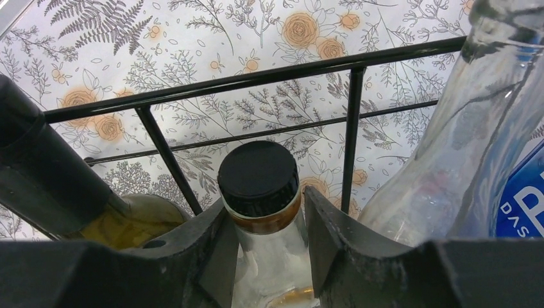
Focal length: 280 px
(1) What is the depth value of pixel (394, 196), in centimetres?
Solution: 15.2 cm
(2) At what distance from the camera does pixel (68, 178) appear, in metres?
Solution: 0.102 m
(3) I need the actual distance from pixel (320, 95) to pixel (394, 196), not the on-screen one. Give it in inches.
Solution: 7.1 in
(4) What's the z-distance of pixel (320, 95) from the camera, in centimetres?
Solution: 30.8 cm
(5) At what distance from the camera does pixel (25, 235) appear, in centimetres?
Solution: 31.8 cm
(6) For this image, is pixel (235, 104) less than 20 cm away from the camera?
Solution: No
